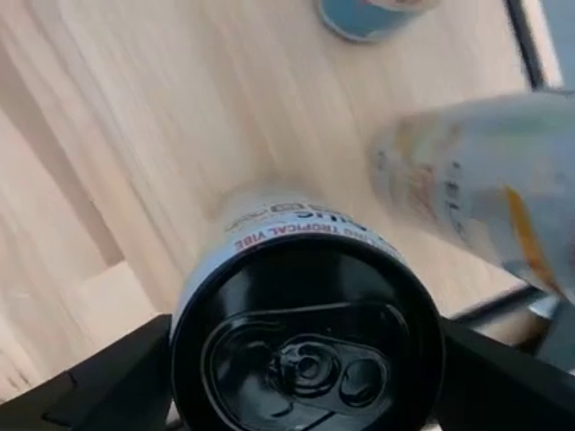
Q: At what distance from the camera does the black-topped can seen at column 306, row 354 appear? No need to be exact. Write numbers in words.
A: Nine centimetres
